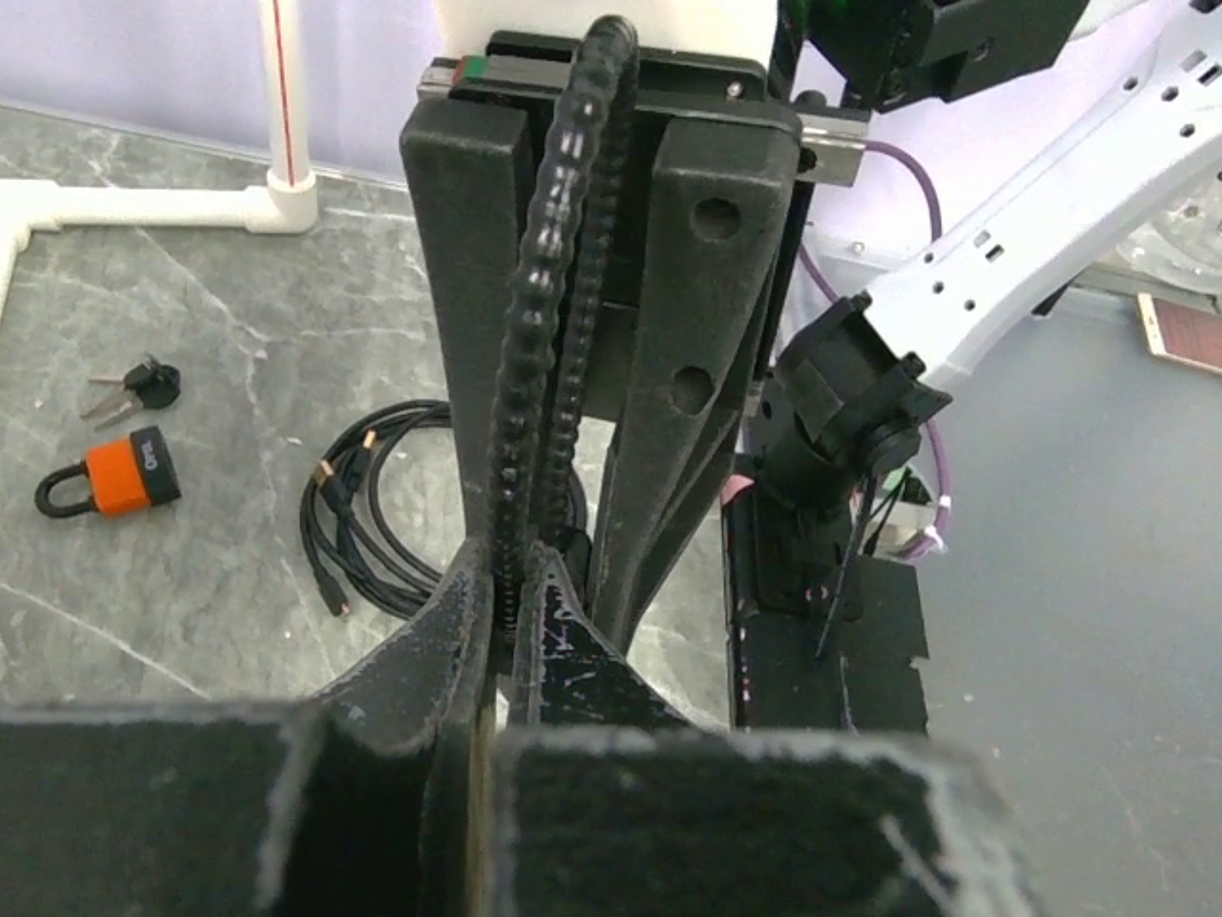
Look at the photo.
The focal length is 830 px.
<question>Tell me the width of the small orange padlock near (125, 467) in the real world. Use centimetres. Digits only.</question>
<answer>4.0</answer>
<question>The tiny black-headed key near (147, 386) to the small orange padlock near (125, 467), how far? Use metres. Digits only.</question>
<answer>0.067</answer>
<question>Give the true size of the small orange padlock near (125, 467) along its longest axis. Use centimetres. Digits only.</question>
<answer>7.6</answer>
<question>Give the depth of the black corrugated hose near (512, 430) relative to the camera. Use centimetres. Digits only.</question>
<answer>10.9</answer>
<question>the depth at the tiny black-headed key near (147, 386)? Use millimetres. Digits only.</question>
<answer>507</answer>
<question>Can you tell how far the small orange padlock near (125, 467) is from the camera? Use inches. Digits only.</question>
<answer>18.2</answer>
